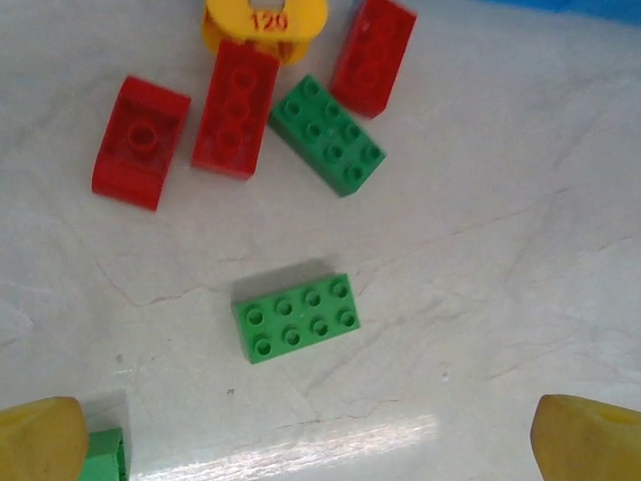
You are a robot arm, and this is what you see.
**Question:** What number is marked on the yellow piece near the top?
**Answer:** The yellow piece has the number 120 on it.

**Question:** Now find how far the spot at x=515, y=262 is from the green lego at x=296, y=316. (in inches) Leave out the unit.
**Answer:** 6.5

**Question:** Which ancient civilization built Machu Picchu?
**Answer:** The Inca

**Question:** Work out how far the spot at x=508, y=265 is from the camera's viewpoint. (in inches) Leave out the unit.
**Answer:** 12.0

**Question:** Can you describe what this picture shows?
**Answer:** Red and green toy bricks and a yellow piece lie on a pale, marbled surface, with yellow gripper fingers at the lower corners and something blue along the top edge.

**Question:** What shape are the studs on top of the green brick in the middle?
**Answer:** The studs are round.

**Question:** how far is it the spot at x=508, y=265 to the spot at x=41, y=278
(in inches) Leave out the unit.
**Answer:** 11.0

